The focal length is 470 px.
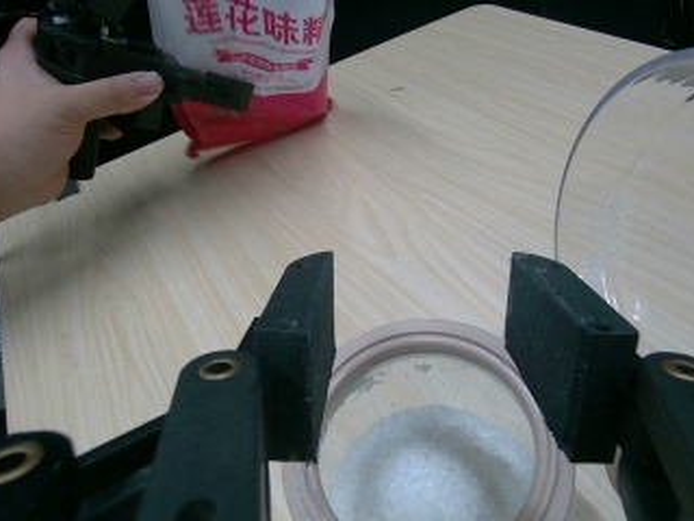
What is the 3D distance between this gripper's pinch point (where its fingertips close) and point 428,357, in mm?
51

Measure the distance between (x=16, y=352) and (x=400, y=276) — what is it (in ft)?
0.818

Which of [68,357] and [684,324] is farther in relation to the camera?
[68,357]

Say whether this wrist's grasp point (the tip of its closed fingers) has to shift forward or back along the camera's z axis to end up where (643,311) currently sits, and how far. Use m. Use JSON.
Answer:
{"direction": "forward", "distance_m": 0.131}

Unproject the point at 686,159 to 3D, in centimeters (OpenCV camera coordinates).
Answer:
(24.3, -7.2, 31.8)

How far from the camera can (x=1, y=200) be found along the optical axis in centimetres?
30.5

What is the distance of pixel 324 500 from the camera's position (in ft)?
0.407

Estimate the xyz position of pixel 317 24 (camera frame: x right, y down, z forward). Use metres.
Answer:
(-0.021, -0.177, 0.356)

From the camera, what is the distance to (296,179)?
0.391m

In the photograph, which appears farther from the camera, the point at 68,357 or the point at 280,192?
the point at 280,192

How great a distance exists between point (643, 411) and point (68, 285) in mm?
376

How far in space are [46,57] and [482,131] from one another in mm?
312

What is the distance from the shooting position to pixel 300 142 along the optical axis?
1.417 feet

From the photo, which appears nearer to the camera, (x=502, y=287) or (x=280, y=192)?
(x=502, y=287)

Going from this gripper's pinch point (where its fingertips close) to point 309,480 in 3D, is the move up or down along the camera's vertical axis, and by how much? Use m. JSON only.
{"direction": "down", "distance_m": 0.052}

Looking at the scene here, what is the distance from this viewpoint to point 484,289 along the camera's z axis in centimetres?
27.4

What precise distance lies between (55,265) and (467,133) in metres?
0.341

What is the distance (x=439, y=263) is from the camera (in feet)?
0.969

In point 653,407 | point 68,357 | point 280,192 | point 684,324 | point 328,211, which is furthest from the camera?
point 280,192

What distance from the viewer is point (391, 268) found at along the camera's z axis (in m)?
0.302

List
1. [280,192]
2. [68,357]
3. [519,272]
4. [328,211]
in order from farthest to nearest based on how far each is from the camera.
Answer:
[280,192]
[328,211]
[68,357]
[519,272]

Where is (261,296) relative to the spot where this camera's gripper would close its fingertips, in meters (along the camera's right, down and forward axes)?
(-0.071, 0.016, 0.195)

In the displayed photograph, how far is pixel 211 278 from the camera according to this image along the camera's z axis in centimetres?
32.7

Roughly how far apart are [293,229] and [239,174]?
0.321 feet

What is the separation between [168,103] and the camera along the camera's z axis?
0.341m

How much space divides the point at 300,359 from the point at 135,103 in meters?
0.301

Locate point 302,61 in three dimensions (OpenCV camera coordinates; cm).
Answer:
(-3.4, -15.6, 37.3)
